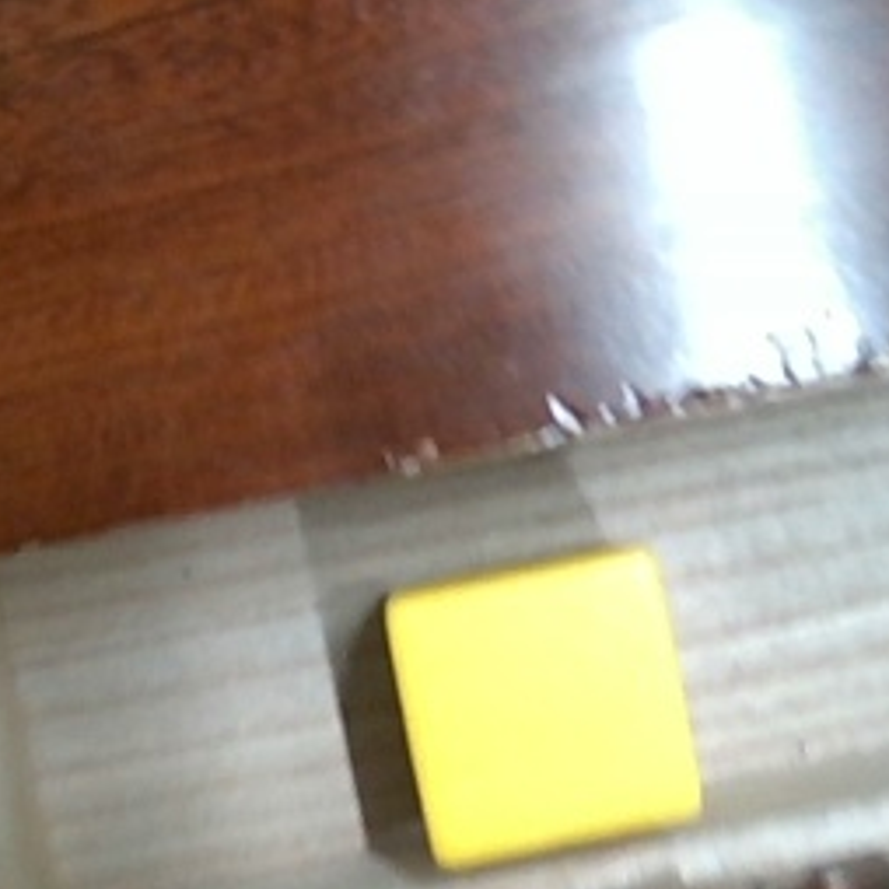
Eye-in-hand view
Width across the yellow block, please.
~49 mm

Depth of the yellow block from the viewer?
~240 mm

